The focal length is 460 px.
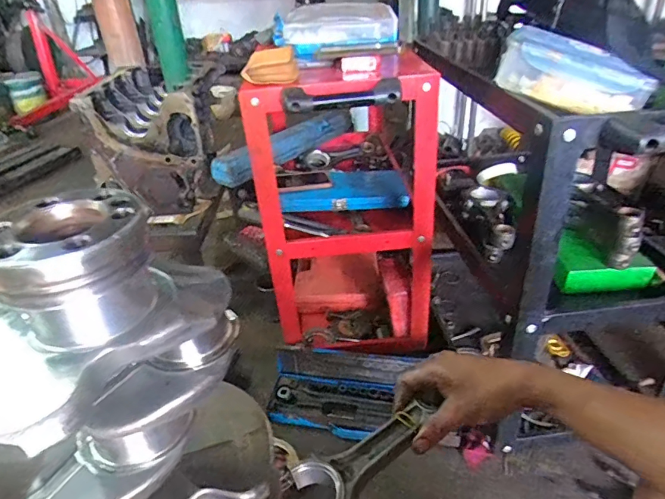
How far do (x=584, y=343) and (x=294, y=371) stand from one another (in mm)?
670

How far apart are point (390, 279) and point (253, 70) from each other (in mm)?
566

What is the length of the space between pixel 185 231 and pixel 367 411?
0.639 metres

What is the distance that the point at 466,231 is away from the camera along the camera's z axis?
94.6 centimetres

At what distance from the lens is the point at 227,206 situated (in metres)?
1.963

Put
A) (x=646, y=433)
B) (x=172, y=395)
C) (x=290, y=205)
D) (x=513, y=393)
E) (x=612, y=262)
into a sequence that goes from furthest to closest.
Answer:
(x=290, y=205), (x=612, y=262), (x=513, y=393), (x=646, y=433), (x=172, y=395)

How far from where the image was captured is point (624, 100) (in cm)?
58.4

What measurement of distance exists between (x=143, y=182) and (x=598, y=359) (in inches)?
46.69

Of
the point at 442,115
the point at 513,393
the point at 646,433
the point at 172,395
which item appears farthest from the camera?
the point at 442,115

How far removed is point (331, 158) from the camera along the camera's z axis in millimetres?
1351

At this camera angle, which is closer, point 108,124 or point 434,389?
point 434,389

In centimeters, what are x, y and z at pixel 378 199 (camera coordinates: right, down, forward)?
(10.7, -11.6, 105.9)

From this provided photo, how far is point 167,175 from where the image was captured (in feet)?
3.933

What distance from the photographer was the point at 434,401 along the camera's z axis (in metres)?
0.467

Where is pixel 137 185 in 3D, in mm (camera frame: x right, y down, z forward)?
(-519, -170, 1210)

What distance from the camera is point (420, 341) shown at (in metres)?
1.104

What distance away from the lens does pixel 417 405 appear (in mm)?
466

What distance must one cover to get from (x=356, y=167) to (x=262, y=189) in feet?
1.757

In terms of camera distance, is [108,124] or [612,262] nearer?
[612,262]

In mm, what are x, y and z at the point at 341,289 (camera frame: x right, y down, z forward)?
(26, 118, 1360)

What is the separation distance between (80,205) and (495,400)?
1.270ft

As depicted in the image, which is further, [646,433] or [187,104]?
[187,104]

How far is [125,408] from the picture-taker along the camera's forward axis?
0.275 metres
